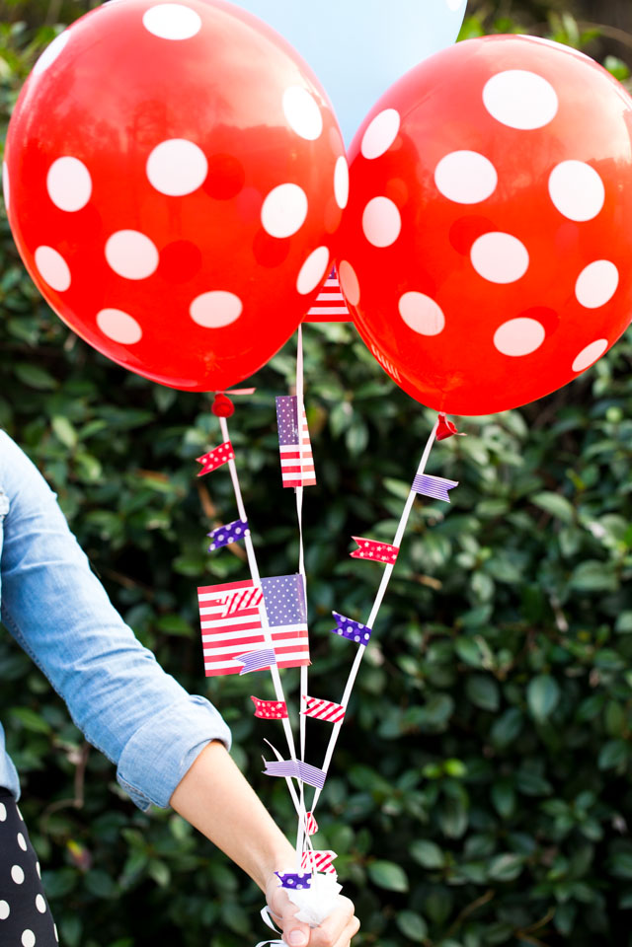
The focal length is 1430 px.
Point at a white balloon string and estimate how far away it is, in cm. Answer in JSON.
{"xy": [373, 612], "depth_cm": 119.6}
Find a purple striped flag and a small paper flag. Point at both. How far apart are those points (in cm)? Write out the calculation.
Purple striped flag: at (296, 771), depth ≈ 118.3 cm
Small paper flag: at (290, 444), depth ≈ 121.7 cm
Offset across the image ≈ 27.3 cm
Depth offset = 121.7 − 118.3 = 3.4 cm
Distance = √(offset across the image² + depth offset²) = √(27.3² + 3.4²) = 27.5 cm
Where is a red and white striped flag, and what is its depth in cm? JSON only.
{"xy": [250, 623], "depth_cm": 119.3}
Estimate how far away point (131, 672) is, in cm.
116.5
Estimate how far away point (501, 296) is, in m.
1.130
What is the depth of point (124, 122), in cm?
105.8
